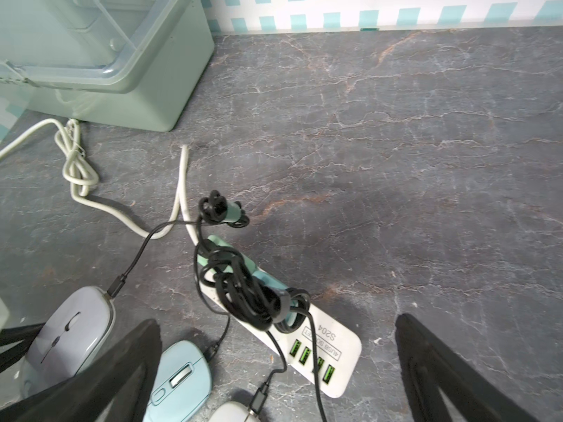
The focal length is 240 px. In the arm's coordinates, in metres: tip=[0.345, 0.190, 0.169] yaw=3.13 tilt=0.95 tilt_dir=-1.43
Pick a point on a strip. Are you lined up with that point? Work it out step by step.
Strip: pixel (349, 351)
Spot straight below the gripper: (306, 336)
Gap right in the picture ≈ 0.035 m
Gap up in the picture ≈ -0.010 m
Picture right, in the arm's axes = (cos(yaw), sin(yaw)) = (cos(3.13), sin(3.13)) = (-1.000, 0.012)
Picture up, in the arm's axes = (-sin(yaw), cos(yaw)) = (-0.012, -1.000)
Move = gap right * picture right + gap up * picture up = 0.035 * (-1.000, 0.012) + (-0.010) * (-0.012, -1.000) = (-0.035, 0.010) m
Target = tip + move = (0.345, 0.190) + (-0.035, 0.010) = (0.310, 0.200) m
Distance to move = sqrt((-0.035)^2 + 0.010^2) = 0.036 m
Lined up (within 0.02 m)? 0.036 >= 0.02, so no
